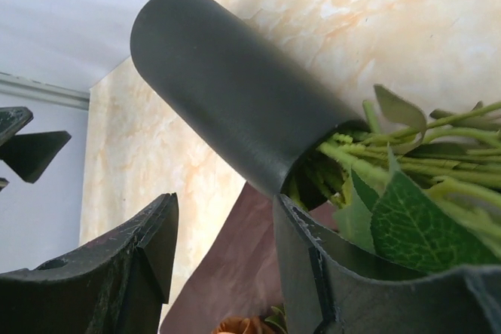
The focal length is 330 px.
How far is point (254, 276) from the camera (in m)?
0.27
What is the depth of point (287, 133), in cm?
17.8
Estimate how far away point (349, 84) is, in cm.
22.8
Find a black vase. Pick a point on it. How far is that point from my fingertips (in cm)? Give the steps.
Where the fingertips would meet: pixel (223, 200), depth ≈ 14.9 cm
Black vase: pixel (252, 103), depth ≈ 19.7 cm
Forward = object depth - fingertip depth = 19.7 - 14.9 = 4.8 cm
Right of the fingertips ≈ 1.6 cm
Down from the fingertips ≈ -5.1 cm
Straight-line distance = √(forward² + right² + down²) = √(4.8² + 1.6² + (-5.1)²) = 7.2 cm
